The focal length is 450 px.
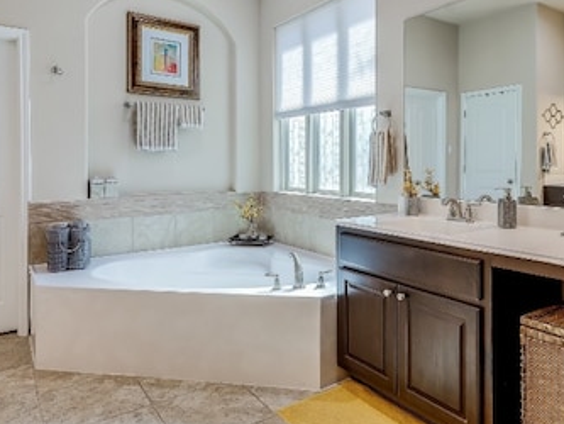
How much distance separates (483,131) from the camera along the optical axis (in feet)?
7.26

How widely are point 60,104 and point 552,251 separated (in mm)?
3234

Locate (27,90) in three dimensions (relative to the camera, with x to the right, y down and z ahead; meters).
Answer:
(-1.71, -0.85, 3.22)

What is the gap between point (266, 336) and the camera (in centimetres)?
249

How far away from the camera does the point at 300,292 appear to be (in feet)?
8.16

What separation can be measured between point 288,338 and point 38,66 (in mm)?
2529

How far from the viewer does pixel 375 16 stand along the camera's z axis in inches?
109

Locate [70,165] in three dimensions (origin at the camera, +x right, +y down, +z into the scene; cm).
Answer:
(-150, -35, 340)

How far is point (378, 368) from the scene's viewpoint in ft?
7.22

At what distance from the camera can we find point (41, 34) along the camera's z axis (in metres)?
3.22

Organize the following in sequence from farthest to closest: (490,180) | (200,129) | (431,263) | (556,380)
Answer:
(200,129) → (490,180) → (431,263) → (556,380)

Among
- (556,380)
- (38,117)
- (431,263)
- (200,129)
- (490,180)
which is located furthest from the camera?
(200,129)

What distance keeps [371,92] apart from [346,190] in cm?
77

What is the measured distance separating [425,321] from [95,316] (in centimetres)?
188

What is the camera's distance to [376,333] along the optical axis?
2189 mm

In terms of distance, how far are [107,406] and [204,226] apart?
1.73 meters

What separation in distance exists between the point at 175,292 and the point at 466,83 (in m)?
1.98

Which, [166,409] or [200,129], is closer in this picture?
[166,409]

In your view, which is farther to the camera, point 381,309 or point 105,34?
point 105,34

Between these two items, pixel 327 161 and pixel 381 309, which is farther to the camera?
pixel 327 161

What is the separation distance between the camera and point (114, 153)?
360 centimetres

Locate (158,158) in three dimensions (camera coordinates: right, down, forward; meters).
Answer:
(-0.98, -0.45, 3.76)

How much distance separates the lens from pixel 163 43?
12.0ft
